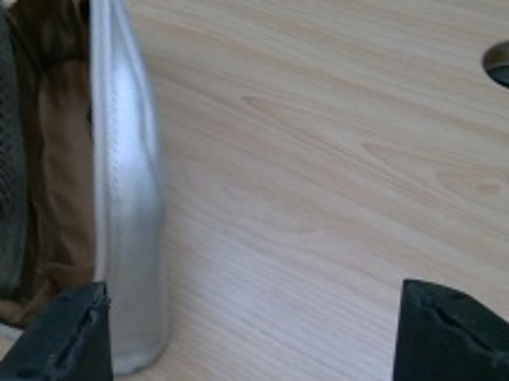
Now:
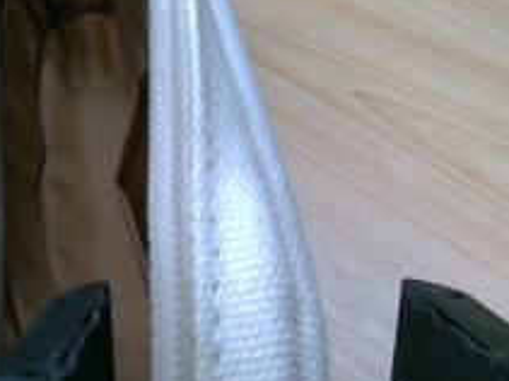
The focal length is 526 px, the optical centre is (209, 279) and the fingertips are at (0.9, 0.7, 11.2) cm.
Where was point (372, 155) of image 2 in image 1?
[253, 132]
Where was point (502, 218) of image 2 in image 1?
[331, 159]
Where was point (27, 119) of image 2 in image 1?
[31, 121]
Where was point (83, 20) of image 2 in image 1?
[64, 66]
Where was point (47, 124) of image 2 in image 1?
[44, 127]
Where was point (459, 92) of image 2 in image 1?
[308, 92]
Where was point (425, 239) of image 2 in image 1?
[284, 173]
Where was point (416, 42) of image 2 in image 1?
[282, 65]
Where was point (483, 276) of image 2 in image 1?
[318, 190]
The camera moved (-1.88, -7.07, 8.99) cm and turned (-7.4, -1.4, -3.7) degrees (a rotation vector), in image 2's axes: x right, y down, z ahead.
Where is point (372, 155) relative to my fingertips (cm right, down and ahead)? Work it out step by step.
Same point in image 1: (253, 132)
Lens distortion: small
Corrected for the turn = (253, 132) rotated by (7.4, 1.4, 3.7) degrees = (280, 59)
Disparity in y = 59 - 155 = -96 px
Pixels from centre = 59 - 279 = -220 px
Depth = (focal length * move down - pixels from centre * move ahead) / disparity = (526 * (-7.07) - (-220) * 8.99) / (-96) = (-3718.82 - (-1977.8)) / (-96) = -1741.02 / (-96) = 18.1 cm
Right of the camera = (x - centre x) * depth / focal length = (372 - 209) * 18.1 / 526 = 5.6 cm
Down from the camera = (y - centre y) * depth / focal length = (155 - 279) * 18.1 / 526 = -4.3 cm
From the fingertips = (right, down, depth) - fingertips = (5.6, -4.3, 18.1) - (0.9, 0.7, 11.2) = (4.7, -5.0, 6.9) cm
Between the fingers? no
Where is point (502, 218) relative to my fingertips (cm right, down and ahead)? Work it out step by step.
Same point in image 1: (331, 159)
Lens distortion: small
Corrected for the turn = (331, 159) rotated by (7.4, 1.4, 3.7) degrees = (360, 93)
Disparity in x = 360 - 502 = -142 px
Pixels from centre = 360 - 209 = 151 px
Depth = (focal length * move right - pixels from centre * move ahead) / disparity = (526 * (-1.88) - 151 * 8.99) / (-142) = (-988.88 - 1357.49) / (-142) = -2346.37 / (-142) = 16.5 cm
Right of the camera = (x - centre x) * depth / focal length = (502 - 209) * 16.5 / 526 = 9.2 cm
Down from the camera = (y - centre y) * depth / focal length = (218 - 279) * 16.5 / 526 = -1.9 cm
From the fingertips = (right, down, depth) - fingertips = (9.2, -1.9, 16.5) - (0.9, 0.7, 11.2) = (8.3, -2.6, 5.3) cm
Between the fingers? no
